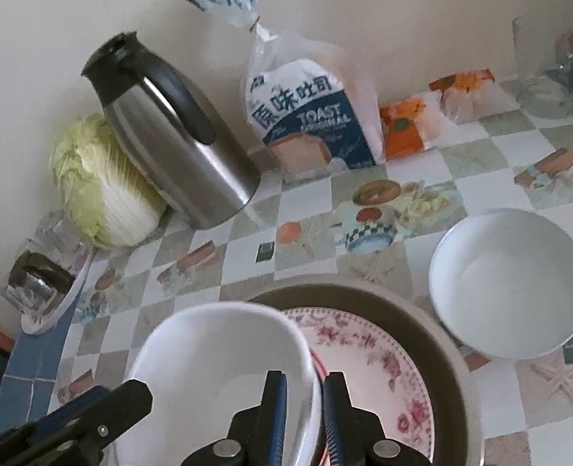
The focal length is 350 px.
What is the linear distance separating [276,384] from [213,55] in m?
0.47

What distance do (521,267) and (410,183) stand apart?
0.16m

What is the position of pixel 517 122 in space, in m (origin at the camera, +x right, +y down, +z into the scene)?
(0.276, -0.147, 0.345)

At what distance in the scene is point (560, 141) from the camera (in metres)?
0.30

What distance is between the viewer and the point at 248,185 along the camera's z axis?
1.516 ft

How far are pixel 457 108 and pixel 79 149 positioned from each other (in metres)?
0.48

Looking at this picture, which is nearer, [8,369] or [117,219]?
[117,219]

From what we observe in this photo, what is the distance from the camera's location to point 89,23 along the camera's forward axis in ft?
1.30

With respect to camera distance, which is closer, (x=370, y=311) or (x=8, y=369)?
(x=370, y=311)

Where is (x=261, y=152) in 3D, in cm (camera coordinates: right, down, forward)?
(-3.9, -12.6, 53.5)

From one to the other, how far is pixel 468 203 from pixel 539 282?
0.12 m

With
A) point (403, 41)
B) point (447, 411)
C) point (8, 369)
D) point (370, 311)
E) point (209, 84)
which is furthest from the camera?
point (8, 369)

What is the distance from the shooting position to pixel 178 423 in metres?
0.16

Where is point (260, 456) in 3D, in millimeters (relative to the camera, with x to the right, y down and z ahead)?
(-7, 53, 71)

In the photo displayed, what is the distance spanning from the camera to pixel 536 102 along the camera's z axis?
1.101ft

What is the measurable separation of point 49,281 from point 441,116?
661 mm

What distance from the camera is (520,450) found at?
155mm

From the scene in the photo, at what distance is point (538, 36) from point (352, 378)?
1.429ft

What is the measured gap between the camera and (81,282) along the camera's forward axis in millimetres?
546

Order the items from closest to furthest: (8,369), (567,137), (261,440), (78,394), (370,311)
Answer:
(261,440) < (370,311) < (567,137) < (78,394) < (8,369)

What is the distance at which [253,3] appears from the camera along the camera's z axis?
1.144ft

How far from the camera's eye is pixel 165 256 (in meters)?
0.47

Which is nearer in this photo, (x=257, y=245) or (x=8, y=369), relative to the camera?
(x=257, y=245)
